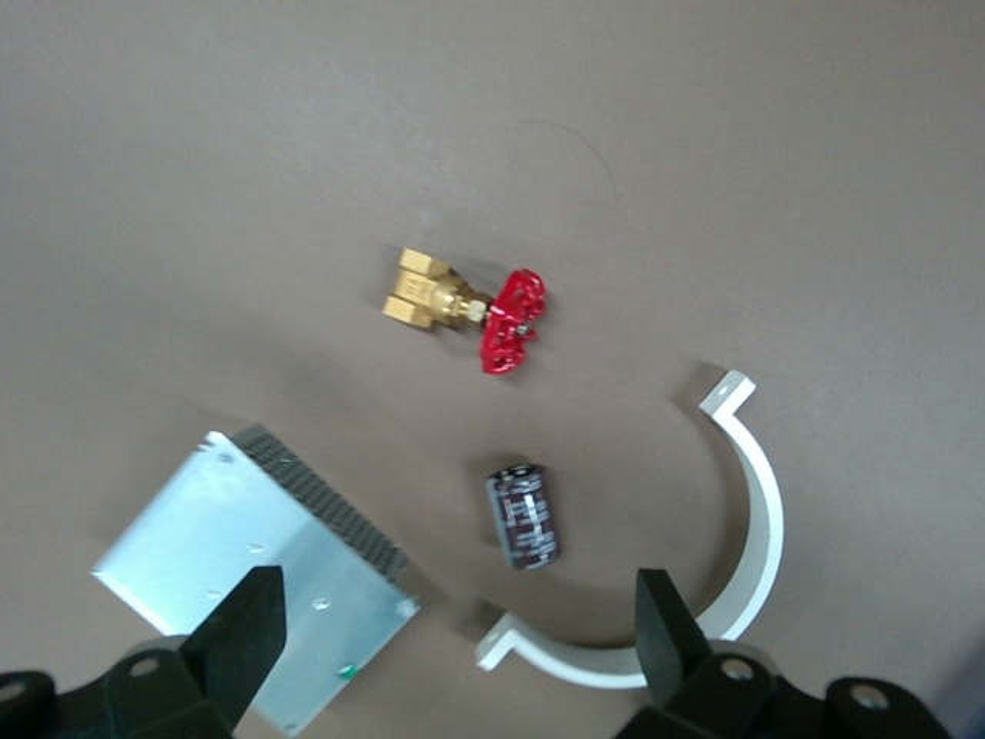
Question: Suppose the fingertips of the gripper sit at the origin. Along the camera axes, x right, y down, z forward, where is the red-handled brass valve, in cm?
Answer: (-0.7, -9.6, 11.9)

Question: What is the position of the electrolytic capacitor relative to the gripper's fingertip point, as x, y, z in cm with camera axes x right, y down, z forward?
Answer: (2.4, 0.7, 13.3)

Question: What move, in cm along the camera axes (x right, y down, z forward), would bring the gripper's fingertips exactly to the white bracket?
Answer: (14.5, 0.7, 14.7)

